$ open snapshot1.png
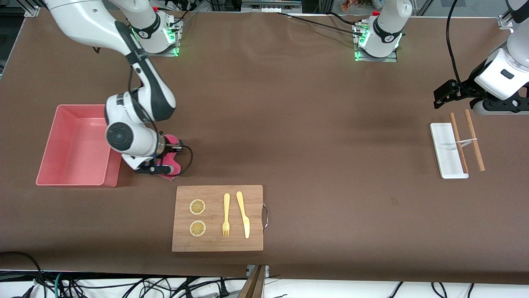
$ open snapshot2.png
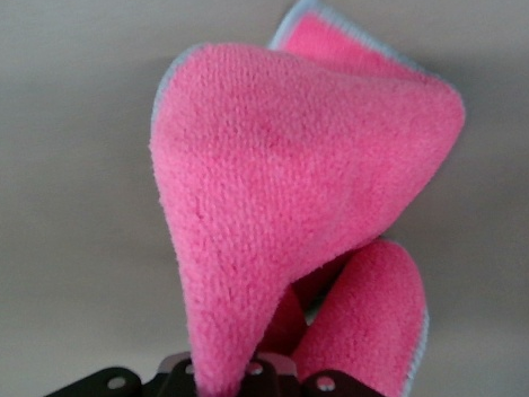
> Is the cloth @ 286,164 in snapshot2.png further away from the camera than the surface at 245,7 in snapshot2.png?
nope
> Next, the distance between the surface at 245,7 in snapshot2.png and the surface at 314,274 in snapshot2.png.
12.0 cm
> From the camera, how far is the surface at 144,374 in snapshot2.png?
25.8 cm
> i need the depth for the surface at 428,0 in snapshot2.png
17.8 cm
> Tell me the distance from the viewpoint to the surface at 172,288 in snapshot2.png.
23.5 cm
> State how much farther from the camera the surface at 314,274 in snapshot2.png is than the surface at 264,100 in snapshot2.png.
5.7 cm
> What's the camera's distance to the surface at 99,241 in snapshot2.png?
22.5 cm
